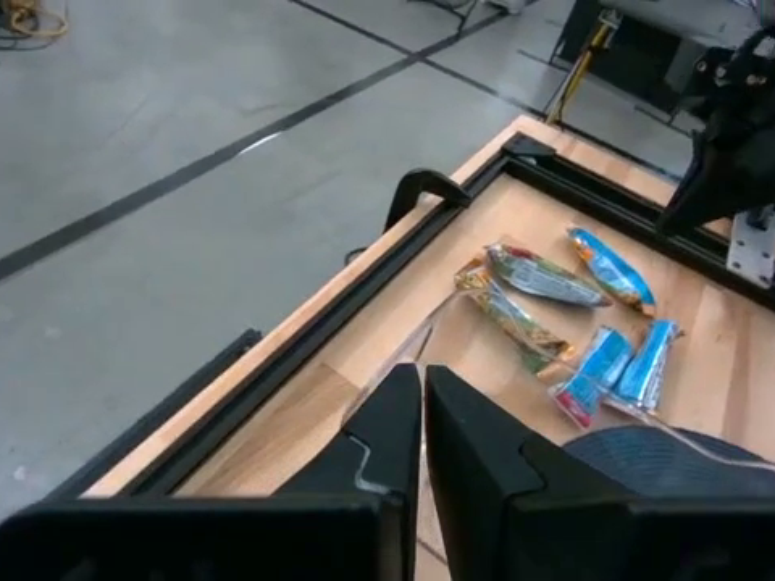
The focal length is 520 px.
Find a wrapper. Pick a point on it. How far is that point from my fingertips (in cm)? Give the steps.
Where the fingertips would meet: pixel (422, 387), depth ≈ 11.0 cm
Wrapper: pixel (619, 280), depth ≈ 54.1 cm
Ahead = object depth - fingertip depth = 54.1 - 11.0 = 43.1 cm
Right of the fingertips ≈ 24.4 cm
Down from the fingertips ≈ -3.5 cm
Distance = sqrt(ahead^2 + right^2 + down^2) = sqrt(43.1^2 + 24.4^2 + (-3.5)^2) = 49.7 cm
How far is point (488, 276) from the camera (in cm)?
49.9
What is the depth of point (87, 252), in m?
1.558
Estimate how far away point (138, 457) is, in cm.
33.4
